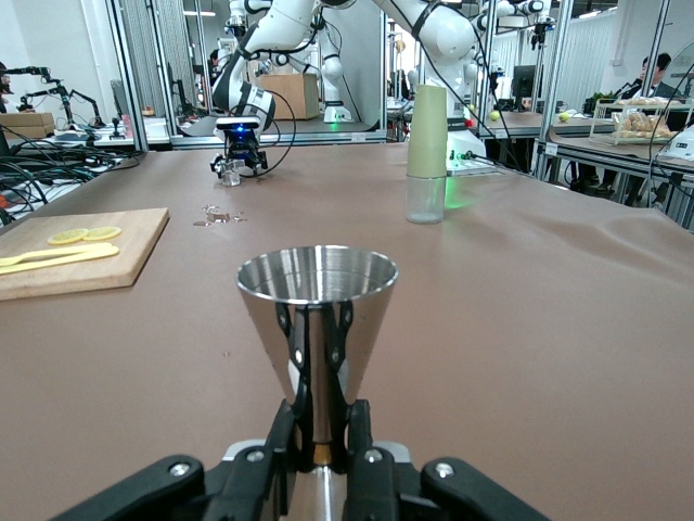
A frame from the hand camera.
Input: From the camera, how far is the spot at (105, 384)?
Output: roughly 35.4 cm
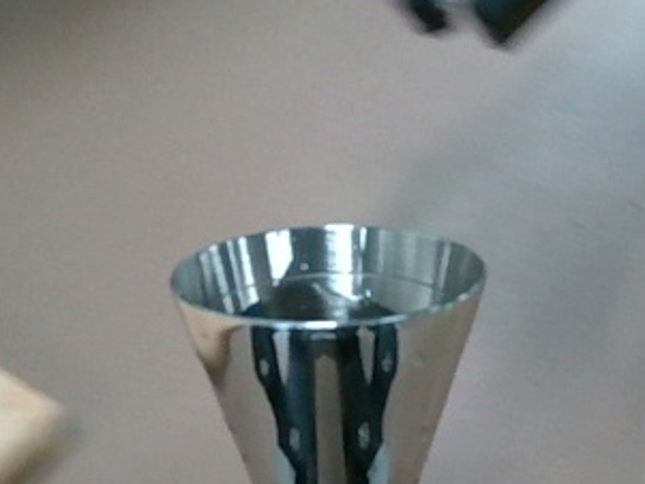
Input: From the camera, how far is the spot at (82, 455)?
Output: roughly 25.6 cm
